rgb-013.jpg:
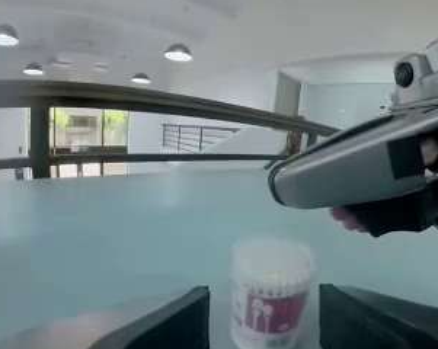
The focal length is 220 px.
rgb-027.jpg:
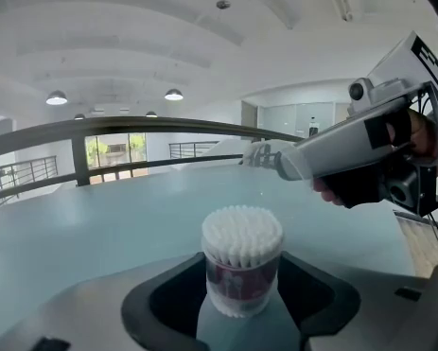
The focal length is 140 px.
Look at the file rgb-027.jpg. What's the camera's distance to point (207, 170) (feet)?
2.5 ft.
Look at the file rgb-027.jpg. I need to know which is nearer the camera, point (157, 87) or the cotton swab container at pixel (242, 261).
I'd say the cotton swab container at pixel (242, 261).
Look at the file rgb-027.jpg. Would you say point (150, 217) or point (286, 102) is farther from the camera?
It's point (286, 102).
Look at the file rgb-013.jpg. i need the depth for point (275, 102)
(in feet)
Its depth is about 15.0 ft.
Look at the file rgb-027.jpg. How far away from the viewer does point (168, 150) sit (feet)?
About 19.7 ft.
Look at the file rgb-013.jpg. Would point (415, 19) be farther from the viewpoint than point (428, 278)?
yes
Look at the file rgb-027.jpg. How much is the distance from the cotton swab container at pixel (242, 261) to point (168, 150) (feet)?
That's roughly 21.0 ft.
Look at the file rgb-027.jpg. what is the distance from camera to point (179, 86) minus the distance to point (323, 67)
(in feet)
Estimated 10.1 ft.
